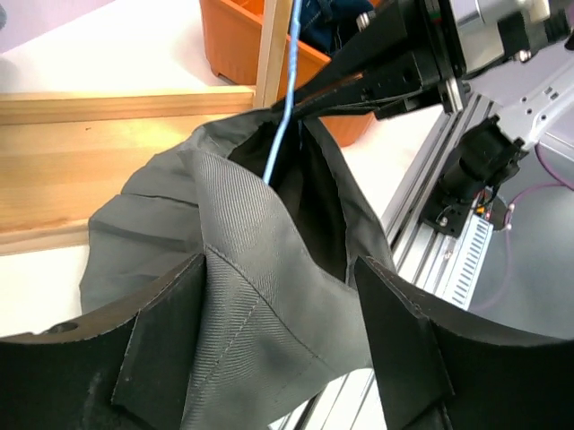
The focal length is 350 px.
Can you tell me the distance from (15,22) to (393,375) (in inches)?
31.66

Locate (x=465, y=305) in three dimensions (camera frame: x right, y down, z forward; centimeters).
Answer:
(25.8, 12.7, 50.6)

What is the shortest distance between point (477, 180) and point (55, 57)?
0.752 metres

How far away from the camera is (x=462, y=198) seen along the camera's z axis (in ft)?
1.902

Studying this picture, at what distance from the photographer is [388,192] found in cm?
59.3

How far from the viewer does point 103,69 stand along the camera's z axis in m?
0.623

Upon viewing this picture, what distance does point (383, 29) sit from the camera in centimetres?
19.6

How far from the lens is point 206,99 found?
578 mm

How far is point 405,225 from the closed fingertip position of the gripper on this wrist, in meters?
0.460

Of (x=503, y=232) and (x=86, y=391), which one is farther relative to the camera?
(x=503, y=232)

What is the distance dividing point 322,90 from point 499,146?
1.189ft

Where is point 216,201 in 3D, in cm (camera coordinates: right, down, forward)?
(-2.9, -0.7, 14.3)

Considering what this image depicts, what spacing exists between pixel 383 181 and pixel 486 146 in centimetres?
16.6

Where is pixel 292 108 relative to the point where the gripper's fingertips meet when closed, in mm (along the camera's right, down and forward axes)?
(5, -101, 110)

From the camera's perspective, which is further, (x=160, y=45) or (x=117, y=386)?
(x=160, y=45)

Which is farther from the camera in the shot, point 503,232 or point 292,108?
point 503,232

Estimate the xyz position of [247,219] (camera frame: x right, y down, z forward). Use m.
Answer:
(-0.017, 0.001, 0.141)

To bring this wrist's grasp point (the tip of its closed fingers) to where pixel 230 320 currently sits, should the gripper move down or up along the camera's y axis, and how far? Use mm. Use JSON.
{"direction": "down", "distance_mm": 20}

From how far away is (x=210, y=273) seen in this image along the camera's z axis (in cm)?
13.5

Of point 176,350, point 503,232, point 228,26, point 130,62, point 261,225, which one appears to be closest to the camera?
point 176,350

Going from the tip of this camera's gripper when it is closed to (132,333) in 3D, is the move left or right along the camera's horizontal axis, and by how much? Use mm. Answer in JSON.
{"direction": "left", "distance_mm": 32}

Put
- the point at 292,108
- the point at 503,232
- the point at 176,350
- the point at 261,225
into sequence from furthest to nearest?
1. the point at 503,232
2. the point at 292,108
3. the point at 261,225
4. the point at 176,350

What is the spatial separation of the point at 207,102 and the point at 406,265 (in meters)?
0.415

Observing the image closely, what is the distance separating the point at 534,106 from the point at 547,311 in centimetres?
30.6

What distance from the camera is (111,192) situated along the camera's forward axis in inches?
19.59

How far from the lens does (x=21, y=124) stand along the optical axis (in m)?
0.528

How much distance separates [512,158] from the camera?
0.481 meters
